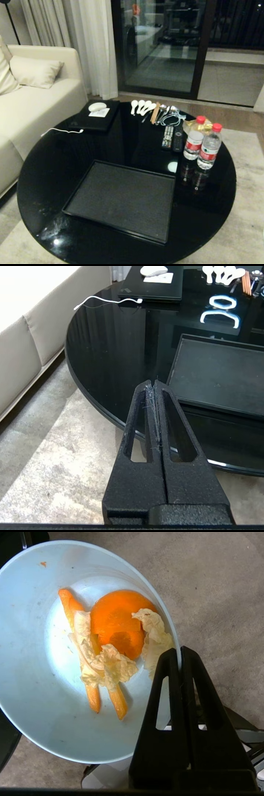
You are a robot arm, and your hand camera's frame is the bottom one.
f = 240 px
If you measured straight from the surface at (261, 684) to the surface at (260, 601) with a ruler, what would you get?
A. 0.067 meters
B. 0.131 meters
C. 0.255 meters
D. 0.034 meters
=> C.
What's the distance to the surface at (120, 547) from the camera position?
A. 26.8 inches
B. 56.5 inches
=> A.
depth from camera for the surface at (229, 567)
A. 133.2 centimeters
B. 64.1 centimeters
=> B.
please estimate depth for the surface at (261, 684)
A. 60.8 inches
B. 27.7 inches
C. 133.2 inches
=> B.
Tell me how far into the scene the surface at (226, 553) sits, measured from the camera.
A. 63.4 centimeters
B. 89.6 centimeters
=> A.
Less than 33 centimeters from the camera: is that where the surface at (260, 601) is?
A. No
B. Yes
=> A.
